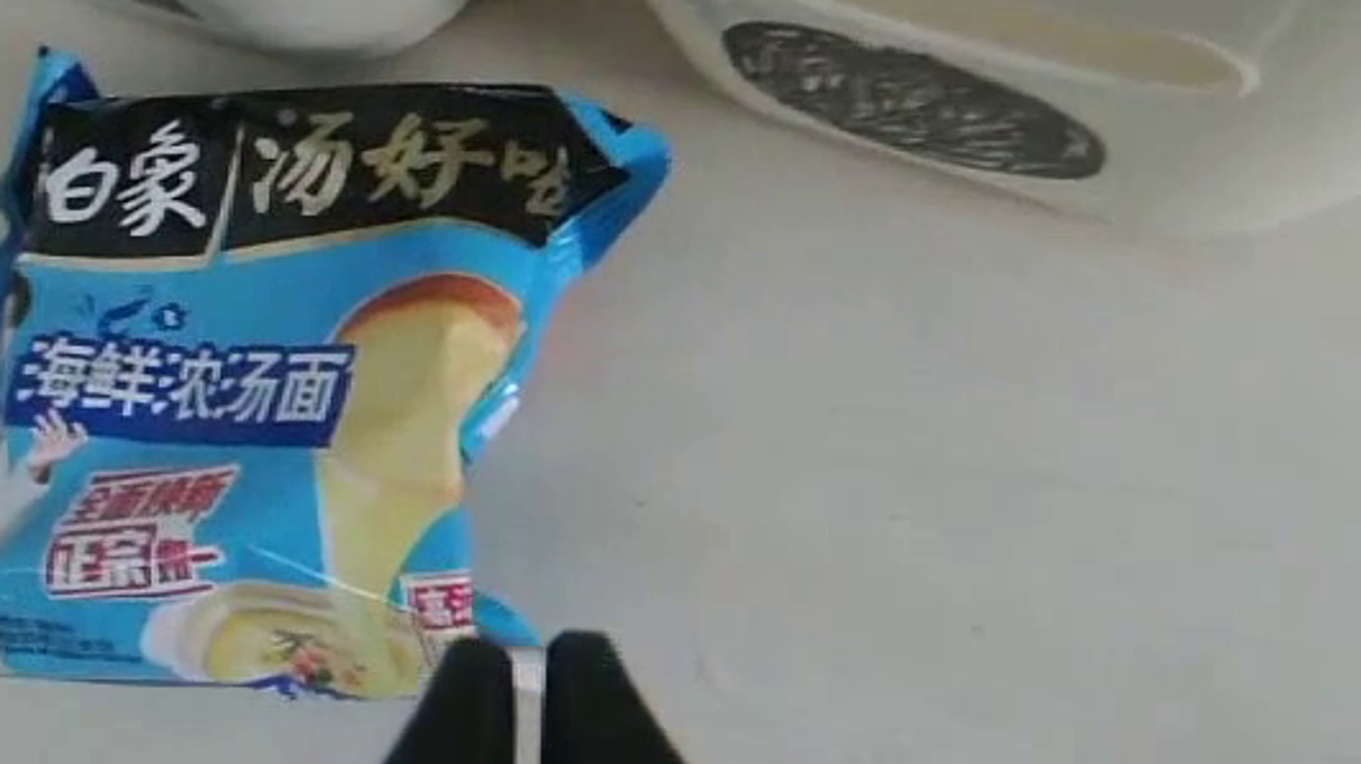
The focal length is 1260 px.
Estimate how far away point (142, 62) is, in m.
0.335
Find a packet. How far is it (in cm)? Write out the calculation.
Location: (260, 319)
Endpoints: (196, 680), (358, 89)
Size in pixels = √((358 - 196)² + (680 - 89)²) = 613 px
Real size ≈ 12.8 cm
Distance = focal length · real size / size in pixels = 1260 · 12.8 / 613 = 26.3 cm
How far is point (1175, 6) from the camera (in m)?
0.129
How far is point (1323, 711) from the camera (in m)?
0.232
